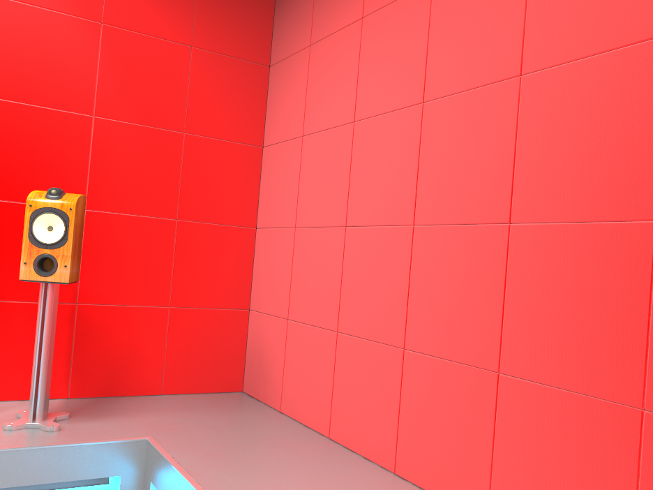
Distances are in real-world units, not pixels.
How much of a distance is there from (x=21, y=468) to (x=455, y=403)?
1698 millimetres

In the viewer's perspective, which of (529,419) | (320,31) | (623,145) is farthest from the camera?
(320,31)

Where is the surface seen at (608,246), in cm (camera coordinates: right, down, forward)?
(80, 1, 176)

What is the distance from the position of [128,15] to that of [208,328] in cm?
180

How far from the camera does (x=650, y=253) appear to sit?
1.66m

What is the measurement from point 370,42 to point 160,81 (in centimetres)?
127

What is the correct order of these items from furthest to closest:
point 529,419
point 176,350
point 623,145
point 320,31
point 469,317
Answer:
point 176,350 → point 320,31 → point 469,317 → point 529,419 → point 623,145

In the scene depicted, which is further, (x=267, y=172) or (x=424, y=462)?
(x=267, y=172)

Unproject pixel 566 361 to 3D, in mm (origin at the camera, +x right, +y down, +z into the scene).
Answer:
(713, 346, 1849)

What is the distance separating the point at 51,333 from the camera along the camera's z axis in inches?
108

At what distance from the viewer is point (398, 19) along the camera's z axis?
2.71m

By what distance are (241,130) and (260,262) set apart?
31.6 inches

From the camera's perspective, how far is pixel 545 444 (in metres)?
1.88

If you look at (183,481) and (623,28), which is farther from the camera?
(183,481)

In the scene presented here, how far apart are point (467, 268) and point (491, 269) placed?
0.11 metres

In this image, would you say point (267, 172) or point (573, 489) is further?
point (267, 172)

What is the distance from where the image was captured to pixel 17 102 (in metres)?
3.09

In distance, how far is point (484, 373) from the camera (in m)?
2.12

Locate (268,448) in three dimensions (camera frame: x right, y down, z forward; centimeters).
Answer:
(-25, 88, 267)

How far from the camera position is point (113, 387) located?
132 inches

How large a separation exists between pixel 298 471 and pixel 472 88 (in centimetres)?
160

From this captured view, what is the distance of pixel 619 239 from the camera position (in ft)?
5.70

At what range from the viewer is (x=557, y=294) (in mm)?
1895
